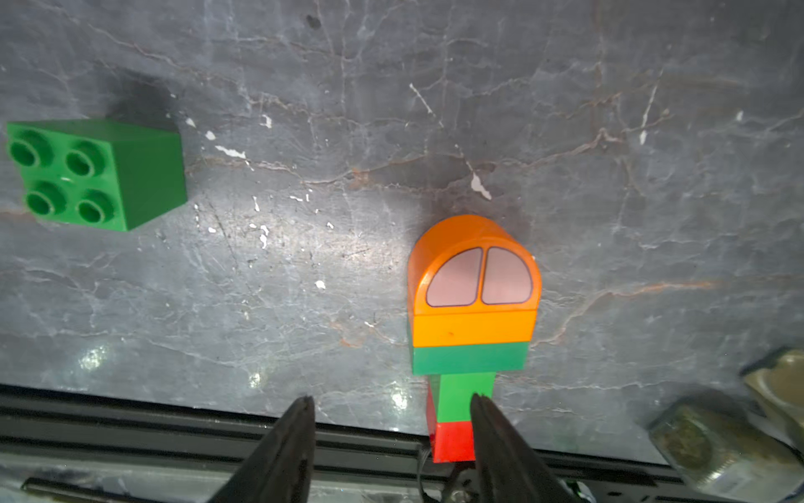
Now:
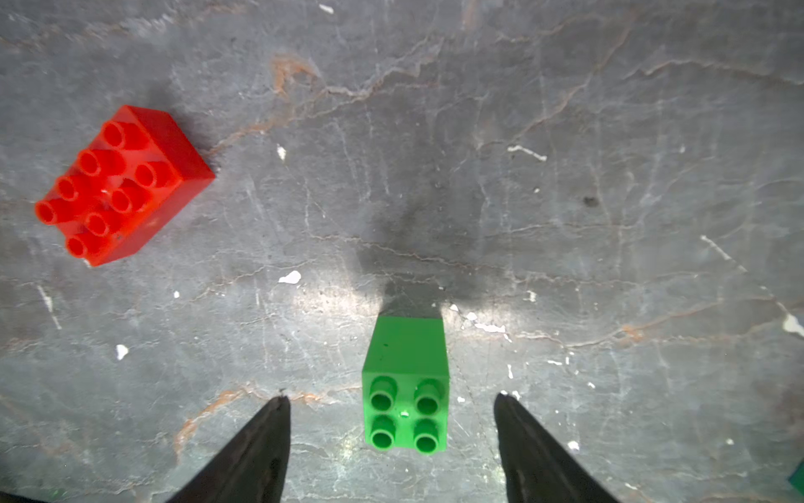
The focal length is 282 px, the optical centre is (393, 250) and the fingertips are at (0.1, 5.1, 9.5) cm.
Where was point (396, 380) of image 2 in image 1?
[51, 140]
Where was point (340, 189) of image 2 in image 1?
out of view
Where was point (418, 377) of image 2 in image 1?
[75, 139]
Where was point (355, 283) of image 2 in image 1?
[69, 71]
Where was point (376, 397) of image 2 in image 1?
[14, 146]
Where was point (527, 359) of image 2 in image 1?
[271, 191]
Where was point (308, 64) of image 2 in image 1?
out of view
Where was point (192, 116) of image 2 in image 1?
out of view
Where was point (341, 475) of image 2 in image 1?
[97, 308]
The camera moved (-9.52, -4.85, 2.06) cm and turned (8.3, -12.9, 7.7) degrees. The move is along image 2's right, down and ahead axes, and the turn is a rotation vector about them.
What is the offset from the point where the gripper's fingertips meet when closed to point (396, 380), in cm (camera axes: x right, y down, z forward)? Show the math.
Same point in image 1: (51, 140)
Lens distortion: small
Corrected for the turn = (51, 140) rotated by (-8.3, 12.9, -7.7) degrees = (176, 234)
Shift in x = 176 - 396 = -220 px
Pixels from centre = 176 - 393 = -217 px
Depth = (focal length * move right - pixels from centre * move ahead) / shift = (282 * (-9.52) - (-217) * 2.06) / (-220) = (-2684.64 - (-447.02)) / (-220) = -2237.62 / (-220) = 10.2 cm
Right of the camera: about 0.1 cm
Down from the camera: about 4.3 cm
Offset = (right, down, depth) - fingertips = (0.1, 4.3, 10.2) - (0.1, 5.1, 9.5) = (0.0, -0.8, 0.7) cm
Would closing now pinch that exact spot? maybe
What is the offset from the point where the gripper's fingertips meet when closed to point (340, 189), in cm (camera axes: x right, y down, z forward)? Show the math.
Same point in image 1: out of view, so can't triangulate
Estimated depth: about 12.3 cm
Right of the camera: about -2.3 cm
Down from the camera: about -2.5 cm
Offset = (right, down, depth) - fingertips = (-2.3, -2.5, 12.3) - (0.1, 5.1, 9.5) = (-2.4, -7.6, 2.8) cm
Would closing now pinch that exact spot? no
